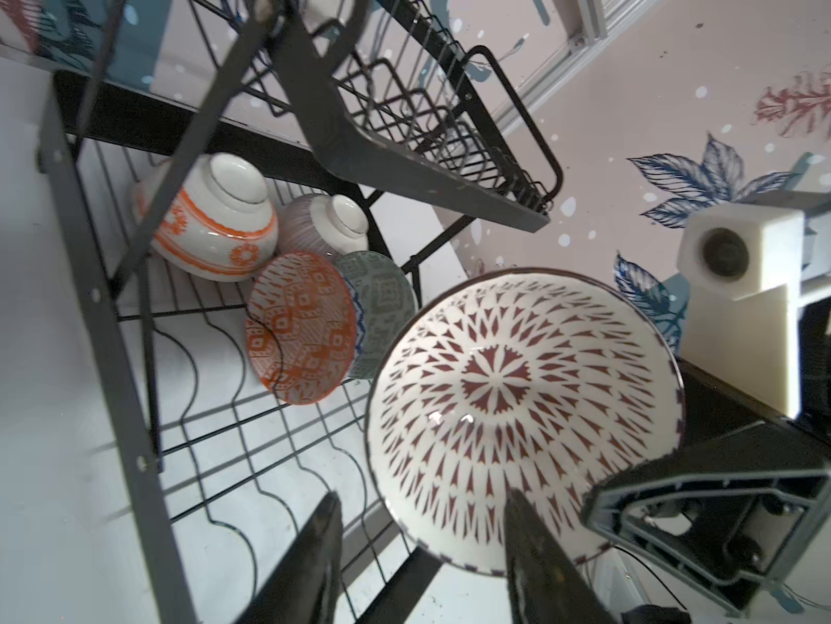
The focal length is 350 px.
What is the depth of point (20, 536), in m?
0.181
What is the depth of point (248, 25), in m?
0.116
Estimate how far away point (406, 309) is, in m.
0.321
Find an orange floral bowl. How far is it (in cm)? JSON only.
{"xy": [217, 235], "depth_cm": 27.4}
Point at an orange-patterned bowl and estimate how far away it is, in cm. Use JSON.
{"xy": [300, 306], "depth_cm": 33.0}
